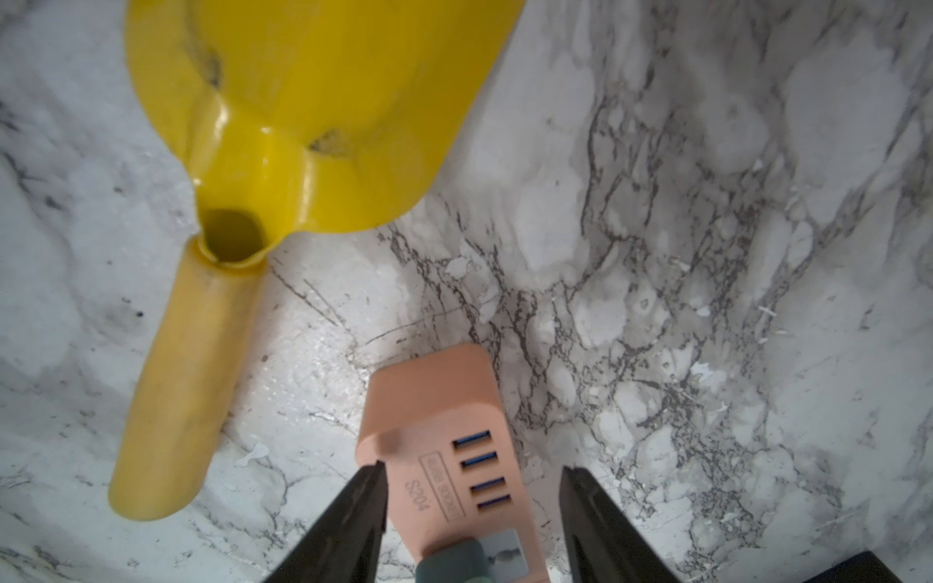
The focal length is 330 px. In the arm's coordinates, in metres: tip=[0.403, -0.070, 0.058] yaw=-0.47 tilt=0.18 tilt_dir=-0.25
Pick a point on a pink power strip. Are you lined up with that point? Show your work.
Pink power strip: at (440, 403)
Spot straight below the gripper: (464, 448)
Offset right in the image ≈ -0.008 m
Offset up in the image ≈ 0.015 m
Image right, in the arm's axes = (cos(yaw), sin(yaw)) = (cos(-0.47), sin(-0.47)) = (0.892, -0.453)
Image up, in the arm's axes = (-sin(yaw), cos(yaw)) = (0.453, 0.892)
Move = offset right * image right + offset up * image up = -0.008 * (0.892, -0.453) + 0.015 * (0.453, 0.892) = (0.000, 0.017) m
New position = tip + move = (0.403, -0.070) + (0.000, 0.017) = (0.403, -0.053) m
Length of the move = sqrt(0.000^2 + 0.017^2) = 0.017 m
Lined up (within 0.02 m)? 0.017 < 0.02, so yes
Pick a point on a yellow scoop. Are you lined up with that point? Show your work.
Yellow scoop: at (302, 101)
Spot straight below the gripper: (464, 448)
Offset right in the image ≈ -0.031 m
Offset up in the image ≈ 0.092 m
Image right, in the arm's axes = (cos(yaw), sin(yaw)) = (cos(-0.47), sin(-0.47)) = (0.892, -0.453)
Image up, in the arm's axes = (-sin(yaw), cos(yaw)) = (0.453, 0.892)
Move = offset right * image right + offset up * image up = -0.031 * (0.892, -0.453) + 0.092 * (0.453, 0.892) = (0.014, 0.096) m
New position = tip + move = (0.403, -0.070) + (0.014, 0.096) = (0.417, 0.026) m
Length of the move = sqrt(0.014^2 + 0.096^2) = 0.097 m
Lined up (within 0.02 m)? 0.097 >= 0.02, so no
